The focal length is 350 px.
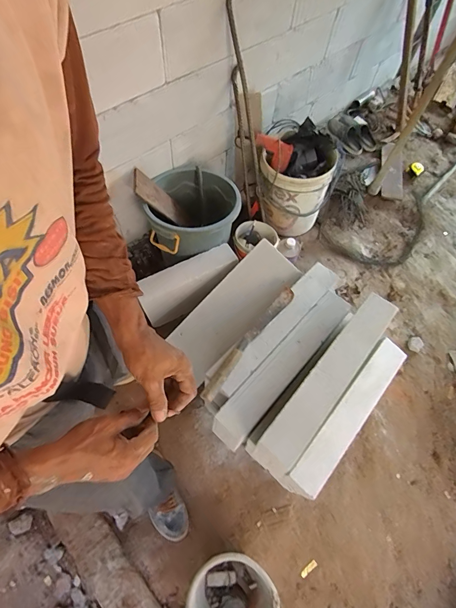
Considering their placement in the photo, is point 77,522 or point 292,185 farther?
point 292,185

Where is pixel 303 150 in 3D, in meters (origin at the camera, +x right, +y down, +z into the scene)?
(0.321, -0.650, 1.471)

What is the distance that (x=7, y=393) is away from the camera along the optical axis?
289 millimetres

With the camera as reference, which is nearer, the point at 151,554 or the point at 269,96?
the point at 151,554

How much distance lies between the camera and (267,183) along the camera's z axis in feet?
4.817

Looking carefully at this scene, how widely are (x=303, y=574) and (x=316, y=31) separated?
2.001m

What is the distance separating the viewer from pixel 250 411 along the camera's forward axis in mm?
1002

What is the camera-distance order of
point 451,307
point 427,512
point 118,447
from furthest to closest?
1. point 451,307
2. point 427,512
3. point 118,447

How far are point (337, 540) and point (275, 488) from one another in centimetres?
25.0

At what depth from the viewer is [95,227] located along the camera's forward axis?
0.424 meters

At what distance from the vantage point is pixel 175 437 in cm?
121.6

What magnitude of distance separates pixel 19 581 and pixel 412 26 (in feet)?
8.830

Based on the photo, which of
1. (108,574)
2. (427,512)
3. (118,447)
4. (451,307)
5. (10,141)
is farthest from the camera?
(451,307)

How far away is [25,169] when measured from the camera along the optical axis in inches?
9.25

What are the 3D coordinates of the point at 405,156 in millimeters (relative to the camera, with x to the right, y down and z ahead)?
(1004, -833, 1958)

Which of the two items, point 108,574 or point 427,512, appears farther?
point 427,512

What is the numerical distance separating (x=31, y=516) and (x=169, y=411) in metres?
1.047

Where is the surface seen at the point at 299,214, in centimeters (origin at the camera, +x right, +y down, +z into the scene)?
(32.0, -40.0, 155.5)

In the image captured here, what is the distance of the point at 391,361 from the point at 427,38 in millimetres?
1688

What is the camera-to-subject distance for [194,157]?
148.1 centimetres

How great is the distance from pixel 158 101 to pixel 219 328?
2.593 feet

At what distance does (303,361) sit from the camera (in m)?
1.074

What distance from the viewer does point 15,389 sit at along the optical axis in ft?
0.943
